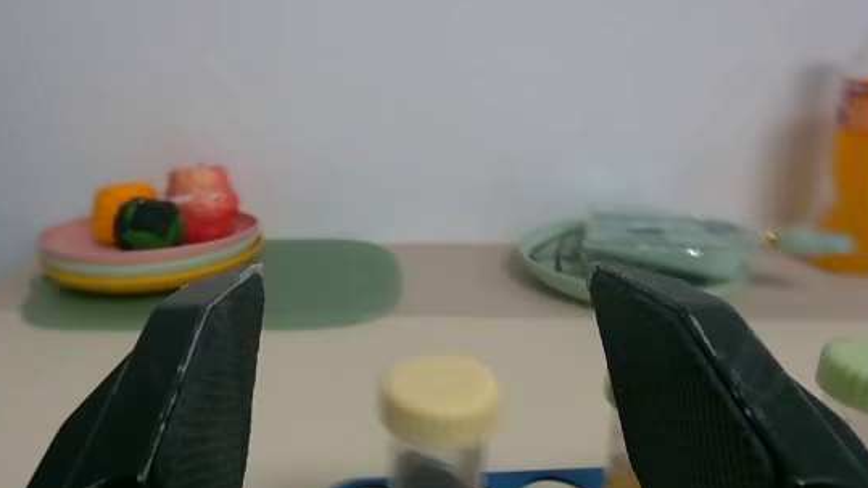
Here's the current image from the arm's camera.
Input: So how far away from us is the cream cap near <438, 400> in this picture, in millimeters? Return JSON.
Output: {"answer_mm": 182}
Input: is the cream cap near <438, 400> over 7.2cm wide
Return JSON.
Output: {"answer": false}
